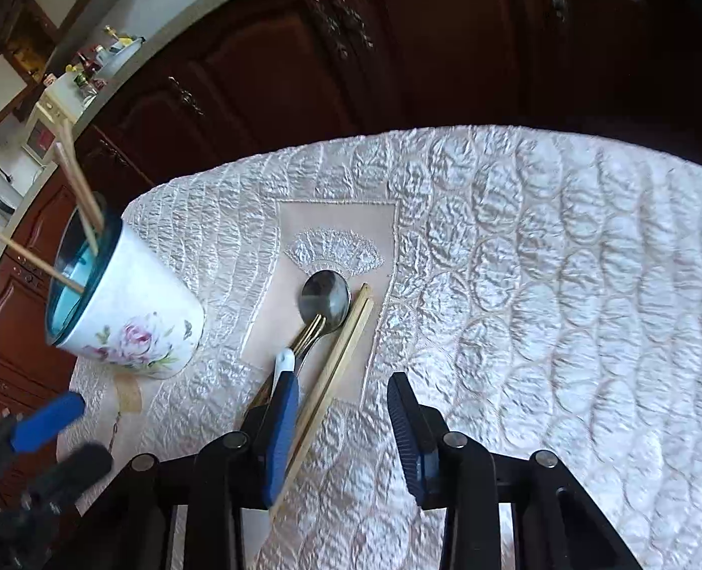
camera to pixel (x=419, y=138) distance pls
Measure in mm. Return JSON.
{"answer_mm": 191}
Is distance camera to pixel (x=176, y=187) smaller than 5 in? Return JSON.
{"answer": false}
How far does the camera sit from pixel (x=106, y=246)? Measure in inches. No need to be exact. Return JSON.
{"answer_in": 6}
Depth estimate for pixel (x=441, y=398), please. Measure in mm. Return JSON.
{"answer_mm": 157}
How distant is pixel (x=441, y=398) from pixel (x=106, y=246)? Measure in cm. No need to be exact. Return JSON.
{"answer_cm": 23}
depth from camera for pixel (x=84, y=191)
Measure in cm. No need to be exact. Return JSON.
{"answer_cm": 17}
